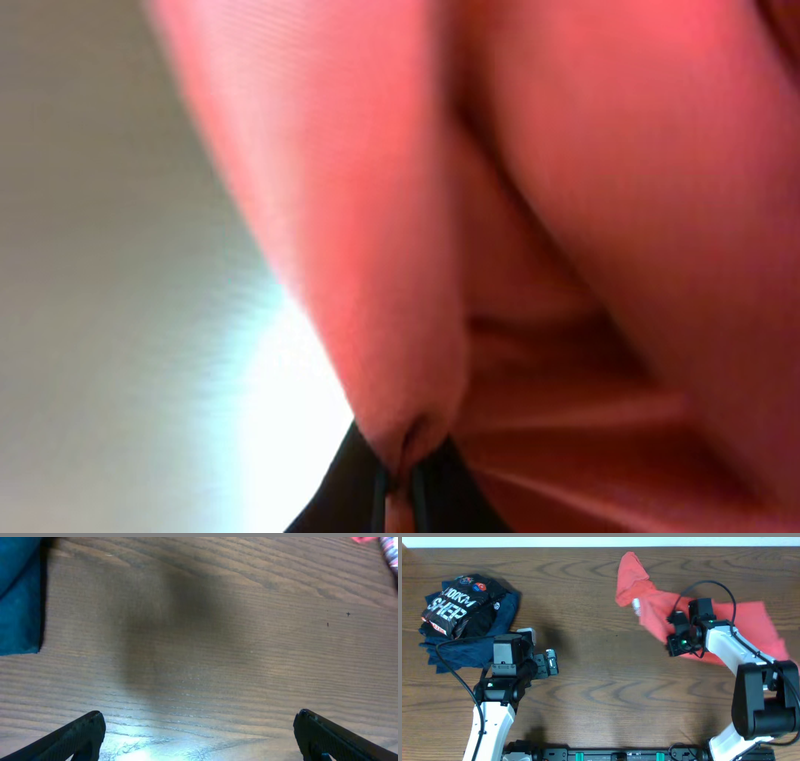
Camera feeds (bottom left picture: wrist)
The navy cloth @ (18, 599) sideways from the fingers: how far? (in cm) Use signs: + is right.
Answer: -15.4
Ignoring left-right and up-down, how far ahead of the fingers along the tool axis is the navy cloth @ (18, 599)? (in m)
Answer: 0.100
